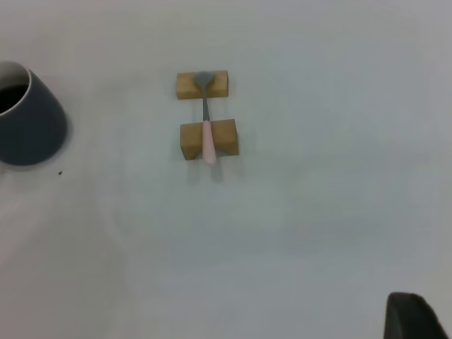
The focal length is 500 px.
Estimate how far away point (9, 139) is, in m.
0.540
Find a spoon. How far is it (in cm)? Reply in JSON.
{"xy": [207, 129], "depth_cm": 55.3}
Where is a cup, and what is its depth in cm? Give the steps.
Pixel: (25, 121)
Endpoints: (32, 71), (32, 165)
Size in pixels = 165 - 71 = 94 px
Actual size: about 10.7 cm
Distance = focal length * actual size / size in pixels = 500 * 10.7 / 94 = 56.9 cm
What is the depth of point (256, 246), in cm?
51.7
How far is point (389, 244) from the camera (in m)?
0.512
